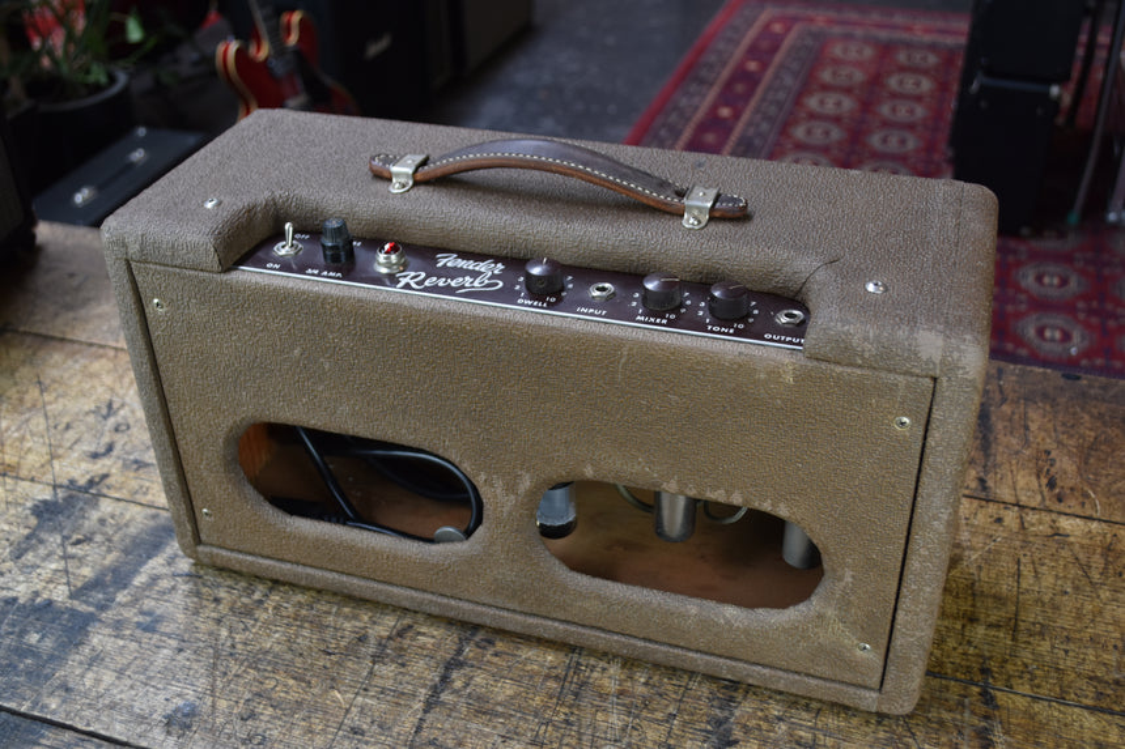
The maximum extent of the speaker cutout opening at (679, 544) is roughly 17.3cm.
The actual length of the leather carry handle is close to 20.4cm.
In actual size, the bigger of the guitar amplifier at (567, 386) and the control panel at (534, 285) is the guitar amplifier.
